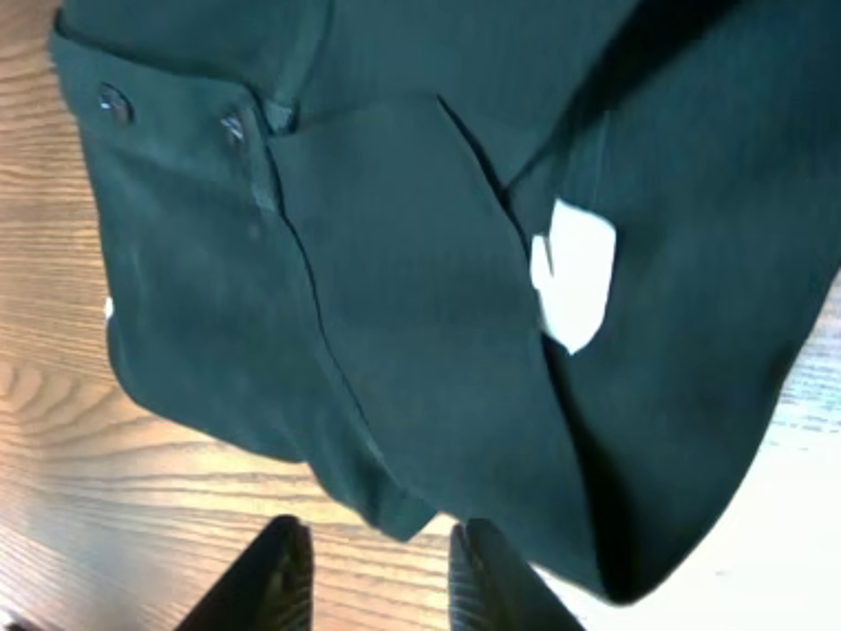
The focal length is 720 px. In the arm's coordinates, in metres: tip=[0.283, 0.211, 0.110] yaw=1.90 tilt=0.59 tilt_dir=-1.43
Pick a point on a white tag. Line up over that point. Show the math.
White tag: at (572, 252)
Where the gripper would land: (592, 342)
Error right in the picture: about -0.006 m
Error up in the picture: about 0.021 m
Picture right, in the arm's axes = (cos(yaw), sin(yaw)) = (cos(1.90), sin(1.90)) = (-0.323, 0.946)
Picture up, in the arm's axes = (-sin(yaw), cos(yaw)) = (-0.946, -0.323)
Move = error right * picture right + error up * picture up = -0.006 * (-0.323, 0.946) + 0.021 * (-0.946, -0.323) = (-0.018, -0.012) m
New position = tip + move = (0.283, 0.211) + (-0.018, -0.012) = (0.265, 0.199) m
Distance to move = sqrt((-0.018)^2 + (-0.012)^2) = 0.022 m
Already lined up (within 0.02 m)? 0.022 >= 0.02, so no
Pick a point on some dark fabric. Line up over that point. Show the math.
Dark fabric: at (367, 71)
Where the gripper would land: (592, 342)
Error right in the picture: about -0.059 m
Error up in the picture: about 0.059 m
Picture right, in the arm's axes = (cos(yaw), sin(yaw)) = (cos(1.90), sin(1.90)) = (-0.323, 0.946)
Picture up, in the arm's axes = (-sin(yaw), cos(yaw)) = (-0.946, -0.323)
Move = error right * picture right + error up * picture up = -0.059 * (-0.323, 0.946) + 0.059 * (-0.946, -0.323) = (-0.037, -0.075) m
New position = tip + move = (0.283, 0.211) + (-0.037, -0.075) = (0.246, 0.136) m
Distance to move = sqrt((-0.037)^2 + (-0.075)^2) = 0.084 m
Already lined up (within 0.02 m)? 0.084 >= 0.02, so no
